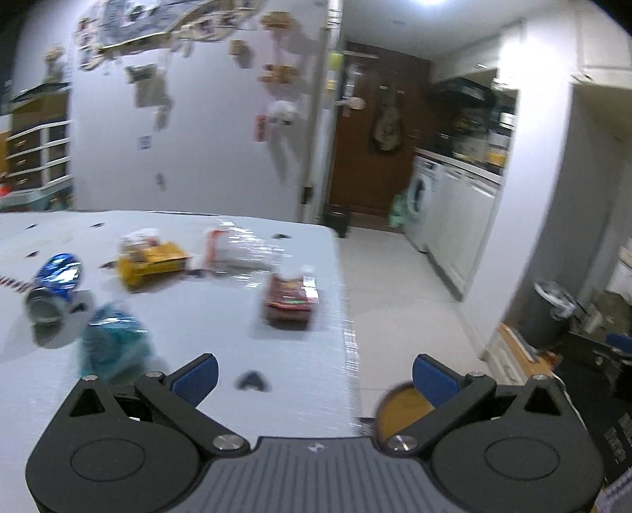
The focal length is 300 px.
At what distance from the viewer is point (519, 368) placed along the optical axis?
3.580 ft

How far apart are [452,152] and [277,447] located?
9.916ft

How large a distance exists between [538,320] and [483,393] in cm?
141.0

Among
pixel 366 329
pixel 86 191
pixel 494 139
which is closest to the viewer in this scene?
pixel 86 191

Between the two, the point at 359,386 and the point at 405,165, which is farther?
the point at 405,165

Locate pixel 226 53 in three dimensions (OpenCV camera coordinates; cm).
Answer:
(-32.5, -85.9, 79.1)

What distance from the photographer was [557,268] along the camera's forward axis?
3.553 ft

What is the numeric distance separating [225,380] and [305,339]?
0.321 ft

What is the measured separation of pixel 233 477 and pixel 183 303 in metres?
0.324

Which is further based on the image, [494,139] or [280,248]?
[494,139]

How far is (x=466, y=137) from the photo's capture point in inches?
97.20

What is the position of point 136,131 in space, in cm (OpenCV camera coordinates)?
(-73.9, -65.0, 92.9)

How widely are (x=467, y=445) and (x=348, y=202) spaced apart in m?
3.264

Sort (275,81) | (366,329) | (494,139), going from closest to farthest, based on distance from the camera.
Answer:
(275,81)
(366,329)
(494,139)

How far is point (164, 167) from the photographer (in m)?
1.021

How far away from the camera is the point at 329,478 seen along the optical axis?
49mm

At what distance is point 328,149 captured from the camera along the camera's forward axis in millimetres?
2730

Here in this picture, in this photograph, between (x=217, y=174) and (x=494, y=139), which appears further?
(x=494, y=139)

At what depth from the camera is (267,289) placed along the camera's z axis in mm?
333

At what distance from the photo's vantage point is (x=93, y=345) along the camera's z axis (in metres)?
0.197

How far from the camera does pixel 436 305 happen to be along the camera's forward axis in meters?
1.849

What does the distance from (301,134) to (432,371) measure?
3.434ft

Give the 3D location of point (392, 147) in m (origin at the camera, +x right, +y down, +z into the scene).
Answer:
(0.816, -1.501, 2.832)
